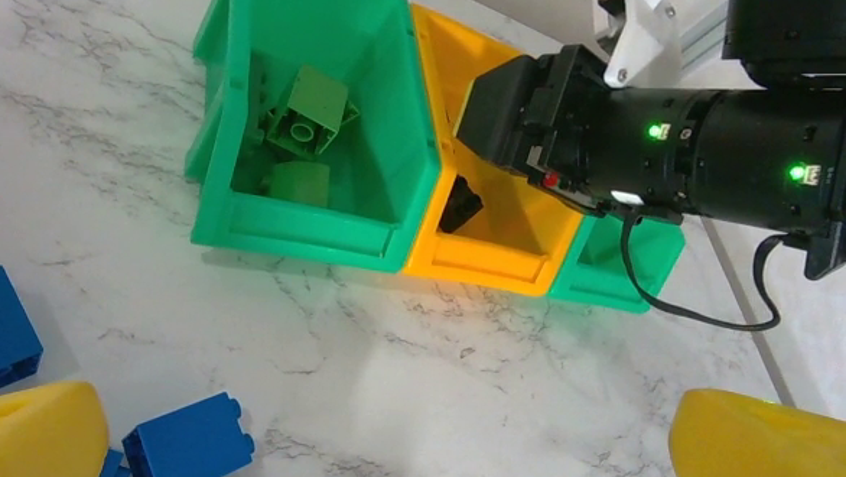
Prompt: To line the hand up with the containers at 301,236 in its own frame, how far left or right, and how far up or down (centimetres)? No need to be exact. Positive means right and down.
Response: [-5, 7]

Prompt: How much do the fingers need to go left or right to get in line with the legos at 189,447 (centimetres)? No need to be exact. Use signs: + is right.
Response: -8

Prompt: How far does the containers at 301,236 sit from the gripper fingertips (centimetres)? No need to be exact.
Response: 21

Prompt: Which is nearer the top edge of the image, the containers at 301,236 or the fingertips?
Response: the containers at 301,236

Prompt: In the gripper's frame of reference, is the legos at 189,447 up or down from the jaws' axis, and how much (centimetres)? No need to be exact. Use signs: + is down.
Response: 11

